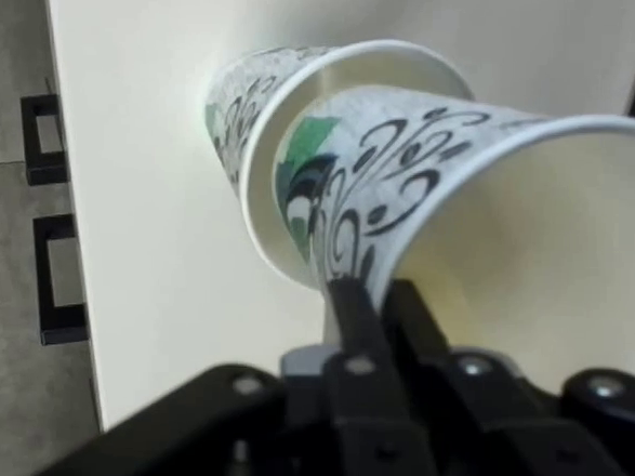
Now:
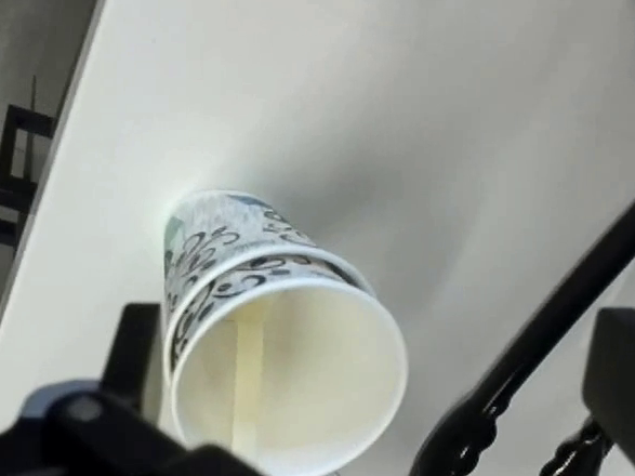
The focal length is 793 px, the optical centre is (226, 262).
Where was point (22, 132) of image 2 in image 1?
[44, 118]
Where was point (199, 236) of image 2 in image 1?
[236, 102]
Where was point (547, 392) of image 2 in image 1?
out of view
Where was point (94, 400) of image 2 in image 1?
on the gripper
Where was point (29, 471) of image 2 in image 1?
on the gripper
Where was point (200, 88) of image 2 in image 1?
out of view
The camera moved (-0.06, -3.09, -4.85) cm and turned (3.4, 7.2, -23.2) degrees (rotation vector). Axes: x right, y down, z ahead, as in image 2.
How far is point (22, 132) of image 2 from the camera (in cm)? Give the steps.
In image 1: (44, 118)
Lens distortion: small
Without the rotation = (44, 118) rotated by (-3.4, -7.2, 23.2) degrees = (6, 80)
Parallax in y = 80 − 132 = -52 px
Pixels from centre = 80 − 262 = -182 px
Depth = (focal length × move down − pixels from centre × move ahead) ÷ parallax = (793 × (-3.09) − (-182) × (-4.85)) ÷ (-52) = (-2450.37 − 882.7) ÷ (-52) = -3333.07 ÷ (-52) = 64.1 cm
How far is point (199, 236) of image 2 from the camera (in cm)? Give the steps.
In image 1: (236, 102)
Lens distortion: small
Without the rotation = (236, 102) rotated by (-3.4, -7.2, 23.2) degrees = (192, 146)
Parallax in y = 146 − 236 = -90 px
Pixels from centre = 146 − 262 = -116 px
Depth = (focal length × move down − pixels from centre × move ahead) ÷ parallax = (793 × (-3.09) − (-116) × (-4.85)) ÷ (-90) = (-2450.37 − 562.6) ÷ (-90) = -3012.97 ÷ (-90) = 33.5 cm
